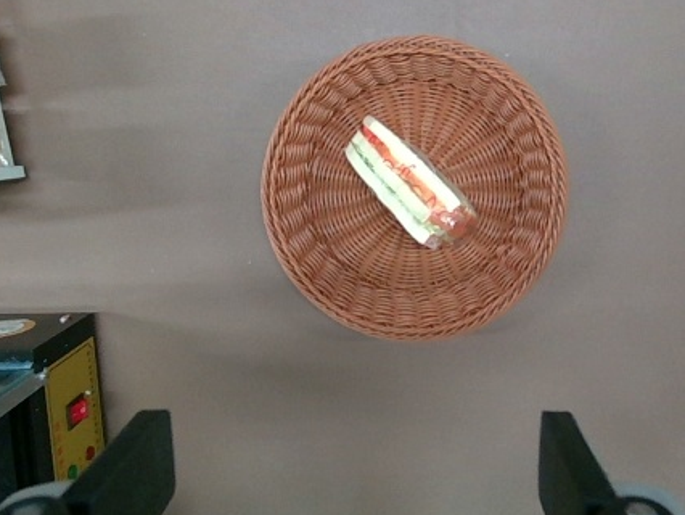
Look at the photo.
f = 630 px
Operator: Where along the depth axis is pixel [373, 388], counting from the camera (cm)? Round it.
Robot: ~66 cm
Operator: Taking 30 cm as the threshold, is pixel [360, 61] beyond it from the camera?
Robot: yes
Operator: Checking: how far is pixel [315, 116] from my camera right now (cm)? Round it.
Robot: ~57 cm
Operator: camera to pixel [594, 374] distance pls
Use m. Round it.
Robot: ~0.65 m
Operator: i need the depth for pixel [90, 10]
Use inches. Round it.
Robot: ~24 in
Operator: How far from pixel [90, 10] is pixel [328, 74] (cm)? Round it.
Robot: ~25 cm
